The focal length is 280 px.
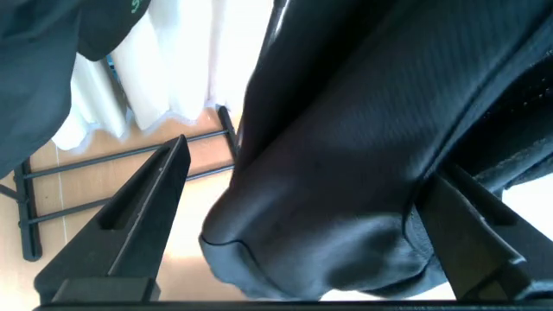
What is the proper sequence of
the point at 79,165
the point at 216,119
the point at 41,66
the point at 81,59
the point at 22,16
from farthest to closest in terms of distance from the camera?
the point at 216,119 > the point at 79,165 > the point at 81,59 > the point at 41,66 > the point at 22,16

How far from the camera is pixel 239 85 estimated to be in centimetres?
110.9

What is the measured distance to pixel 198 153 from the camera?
120.7 cm

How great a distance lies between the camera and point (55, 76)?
0.465 metres

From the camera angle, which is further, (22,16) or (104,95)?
(104,95)

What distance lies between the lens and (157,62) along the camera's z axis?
92.2 centimetres

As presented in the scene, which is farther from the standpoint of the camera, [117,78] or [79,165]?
[79,165]

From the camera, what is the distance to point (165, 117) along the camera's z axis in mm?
1231

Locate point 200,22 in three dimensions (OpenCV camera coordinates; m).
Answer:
(-0.207, -0.386, 0.808)

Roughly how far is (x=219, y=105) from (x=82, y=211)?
67.1cm

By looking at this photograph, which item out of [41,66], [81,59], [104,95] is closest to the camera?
[41,66]

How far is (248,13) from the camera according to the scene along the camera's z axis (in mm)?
807

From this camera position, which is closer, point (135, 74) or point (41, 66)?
point (41, 66)

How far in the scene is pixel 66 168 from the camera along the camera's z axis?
1.058 metres

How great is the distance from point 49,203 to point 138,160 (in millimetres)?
326

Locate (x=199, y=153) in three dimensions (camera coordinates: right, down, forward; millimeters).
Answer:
(-317, -13, 1211)

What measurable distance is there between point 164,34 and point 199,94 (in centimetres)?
30.9

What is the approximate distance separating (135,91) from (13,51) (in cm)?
55.9

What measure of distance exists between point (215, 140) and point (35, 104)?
816 millimetres

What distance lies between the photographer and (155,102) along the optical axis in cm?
107.4

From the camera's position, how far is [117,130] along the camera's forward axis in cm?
109.0

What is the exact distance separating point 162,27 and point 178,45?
6.4 cm

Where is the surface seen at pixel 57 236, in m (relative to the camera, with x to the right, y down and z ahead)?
(-0.739, 0.275, 0.961)
